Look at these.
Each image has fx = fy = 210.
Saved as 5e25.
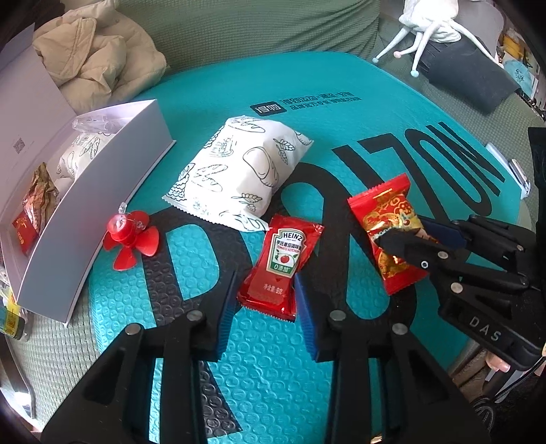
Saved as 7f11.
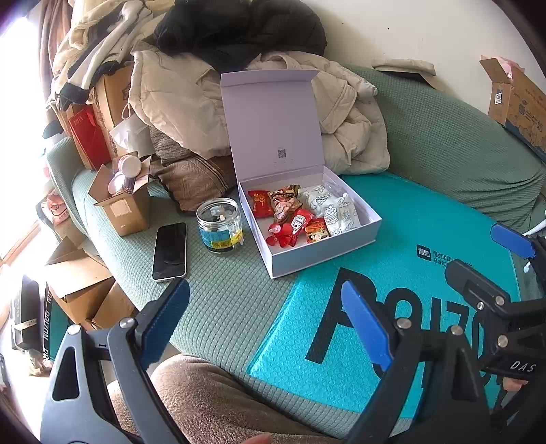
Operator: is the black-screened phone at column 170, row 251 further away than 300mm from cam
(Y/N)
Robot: Y
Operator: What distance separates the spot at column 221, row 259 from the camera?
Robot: I'd estimate 377mm.
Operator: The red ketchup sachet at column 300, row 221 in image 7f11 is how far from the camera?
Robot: 396mm or so.
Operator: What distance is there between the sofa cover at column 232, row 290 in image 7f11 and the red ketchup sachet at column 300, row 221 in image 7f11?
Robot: Best guess: 180mm.
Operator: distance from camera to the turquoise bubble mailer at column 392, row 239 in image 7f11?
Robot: Somewhere near 391mm.
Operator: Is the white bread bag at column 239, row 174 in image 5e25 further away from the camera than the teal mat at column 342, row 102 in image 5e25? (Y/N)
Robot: N
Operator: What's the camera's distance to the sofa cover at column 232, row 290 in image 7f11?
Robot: It's about 328mm away.
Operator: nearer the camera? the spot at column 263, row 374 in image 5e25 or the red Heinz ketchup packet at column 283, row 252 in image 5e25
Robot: Looks like the spot at column 263, row 374 in image 5e25.
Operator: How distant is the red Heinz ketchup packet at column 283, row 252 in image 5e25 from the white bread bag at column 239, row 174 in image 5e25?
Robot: roughly 57mm
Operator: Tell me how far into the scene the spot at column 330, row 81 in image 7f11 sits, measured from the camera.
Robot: Approximately 495mm.
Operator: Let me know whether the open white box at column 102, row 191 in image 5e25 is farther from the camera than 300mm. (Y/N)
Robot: N
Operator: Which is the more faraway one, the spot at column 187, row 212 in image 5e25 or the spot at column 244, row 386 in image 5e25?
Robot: The spot at column 187, row 212 in image 5e25 is farther.
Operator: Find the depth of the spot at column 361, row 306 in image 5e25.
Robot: It's roughly 121mm from the lens.
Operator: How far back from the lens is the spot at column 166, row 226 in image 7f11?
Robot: Around 434mm.
